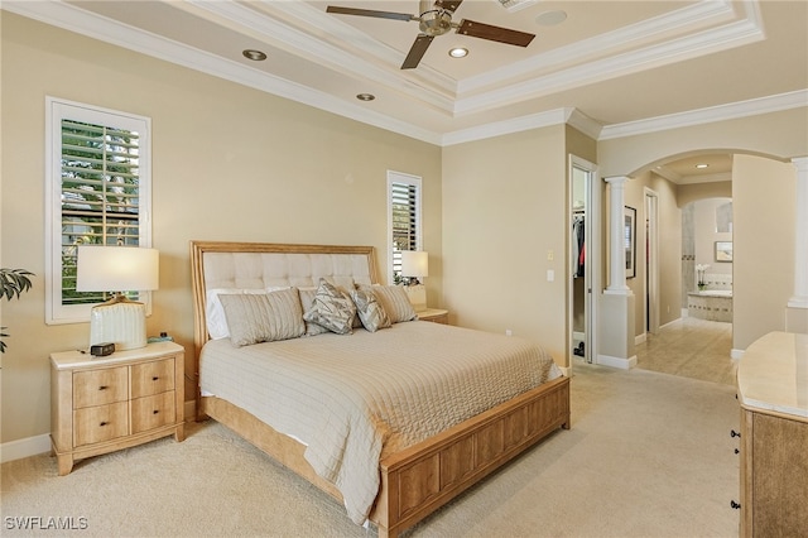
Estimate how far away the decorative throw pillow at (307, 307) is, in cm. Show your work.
Endpoints: (310, 287), (317, 335)
Actual size ≈ 40.3 cm
Apparent size = √((317 − 310)² + (335 − 287)²) = 49 px
Focal length ≈ 430 px
Depth = focal length × actual size / apparent size = 430 × 40.3 / 49 = 353.7 cm
